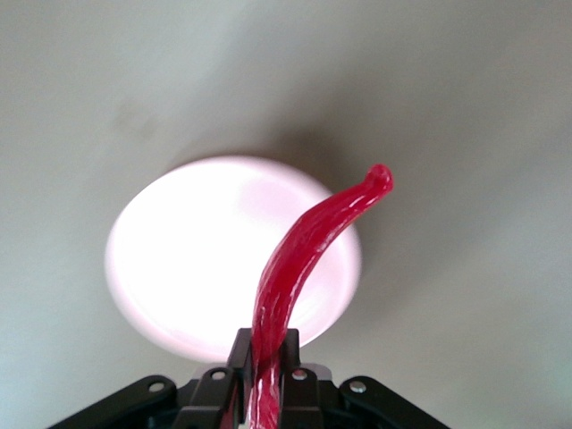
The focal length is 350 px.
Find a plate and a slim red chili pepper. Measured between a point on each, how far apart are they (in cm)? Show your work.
Plate: pixel (179, 268), depth ≈ 29.8 cm
Slim red chili pepper: pixel (303, 259), depth ≈ 13.7 cm
Gap across the image ≈ 10.4 cm
Depth gap = 29.8 - 13.7 = 16.1 cm
Straight-line distance = √(gap across the image² + depth gap²) = √(10.4² + 16.1²) = 19.2 cm
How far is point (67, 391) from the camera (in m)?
0.37
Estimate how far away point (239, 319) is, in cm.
32.8
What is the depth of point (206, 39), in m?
0.23
